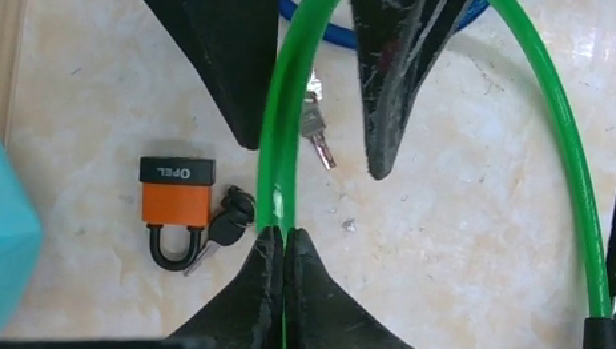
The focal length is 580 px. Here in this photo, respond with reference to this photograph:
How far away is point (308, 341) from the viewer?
0.08 m

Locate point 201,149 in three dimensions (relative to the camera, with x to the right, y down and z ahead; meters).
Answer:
(-0.070, -0.016, 0.374)

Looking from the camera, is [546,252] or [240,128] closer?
[240,128]

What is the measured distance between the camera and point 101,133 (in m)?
0.37

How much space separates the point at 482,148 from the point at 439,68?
0.191 ft

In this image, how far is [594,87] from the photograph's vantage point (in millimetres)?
375

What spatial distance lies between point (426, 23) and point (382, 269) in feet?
0.81

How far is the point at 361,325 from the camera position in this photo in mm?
87

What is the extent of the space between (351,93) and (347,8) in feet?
0.18

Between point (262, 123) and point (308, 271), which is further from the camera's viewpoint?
point (262, 123)

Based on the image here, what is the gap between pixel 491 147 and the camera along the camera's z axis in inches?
14.73

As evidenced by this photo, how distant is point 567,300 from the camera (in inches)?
14.68

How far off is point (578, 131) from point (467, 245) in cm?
9.9

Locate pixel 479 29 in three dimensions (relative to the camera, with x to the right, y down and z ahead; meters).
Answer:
(0.111, -0.094, 0.376)

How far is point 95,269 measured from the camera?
372 mm

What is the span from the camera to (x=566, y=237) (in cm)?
37.3

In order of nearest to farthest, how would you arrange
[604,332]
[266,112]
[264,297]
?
[264,297] → [266,112] → [604,332]

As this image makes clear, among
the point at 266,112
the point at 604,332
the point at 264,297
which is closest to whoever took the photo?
the point at 264,297

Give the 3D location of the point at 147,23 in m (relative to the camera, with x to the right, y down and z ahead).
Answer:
(-0.107, -0.100, 0.375)

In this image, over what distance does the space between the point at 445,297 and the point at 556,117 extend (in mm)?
133

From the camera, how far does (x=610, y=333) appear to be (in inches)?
13.92

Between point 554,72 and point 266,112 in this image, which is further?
point 554,72

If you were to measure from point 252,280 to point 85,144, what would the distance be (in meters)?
0.30
